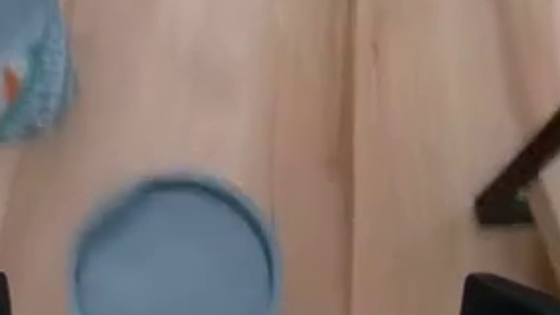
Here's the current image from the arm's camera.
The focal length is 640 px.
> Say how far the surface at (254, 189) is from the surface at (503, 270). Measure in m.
It's about 0.101 meters.
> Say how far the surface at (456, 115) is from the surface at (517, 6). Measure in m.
It's about 0.072 meters.
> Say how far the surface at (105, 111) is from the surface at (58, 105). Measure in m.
It's about 0.020 meters.
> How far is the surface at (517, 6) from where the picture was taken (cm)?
Approximately 32.5 centimeters.
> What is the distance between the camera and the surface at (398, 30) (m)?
The depth is 0.310 meters.
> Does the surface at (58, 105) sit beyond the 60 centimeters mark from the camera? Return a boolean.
false
